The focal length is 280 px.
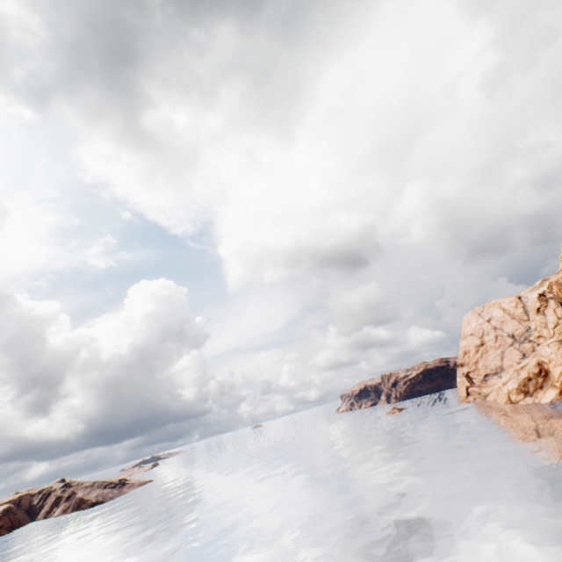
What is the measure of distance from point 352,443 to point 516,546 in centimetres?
5901

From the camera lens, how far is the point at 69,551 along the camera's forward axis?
51.2m

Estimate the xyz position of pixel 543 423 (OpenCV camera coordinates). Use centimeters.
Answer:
(4288, 2326, 4581)

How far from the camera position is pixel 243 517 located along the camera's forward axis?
42500 mm

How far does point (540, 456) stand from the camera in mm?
34125

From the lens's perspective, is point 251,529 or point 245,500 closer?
point 251,529

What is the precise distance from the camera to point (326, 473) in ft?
175

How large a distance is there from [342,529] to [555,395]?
193 feet

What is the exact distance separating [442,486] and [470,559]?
49.6 ft

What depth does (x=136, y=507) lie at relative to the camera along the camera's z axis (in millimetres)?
72188

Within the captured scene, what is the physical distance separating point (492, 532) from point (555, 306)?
2785 inches

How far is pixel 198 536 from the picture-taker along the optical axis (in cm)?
4031

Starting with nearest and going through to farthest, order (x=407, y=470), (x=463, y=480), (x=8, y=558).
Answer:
(x=463, y=480)
(x=407, y=470)
(x=8, y=558)

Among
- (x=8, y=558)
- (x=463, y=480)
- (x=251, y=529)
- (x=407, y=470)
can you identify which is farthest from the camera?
(x=8, y=558)

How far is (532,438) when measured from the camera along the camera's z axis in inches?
1601

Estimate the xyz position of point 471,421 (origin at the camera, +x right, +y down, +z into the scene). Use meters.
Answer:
(41.82, 30.81, 61.81)

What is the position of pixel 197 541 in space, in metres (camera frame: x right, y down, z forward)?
(-11.51, 35.73, 38.56)

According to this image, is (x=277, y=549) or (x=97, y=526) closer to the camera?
(x=277, y=549)

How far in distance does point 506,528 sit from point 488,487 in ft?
28.5

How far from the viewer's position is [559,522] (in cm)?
2152

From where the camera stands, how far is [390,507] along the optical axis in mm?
32188

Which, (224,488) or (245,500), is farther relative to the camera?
(224,488)

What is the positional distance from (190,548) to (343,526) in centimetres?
2134
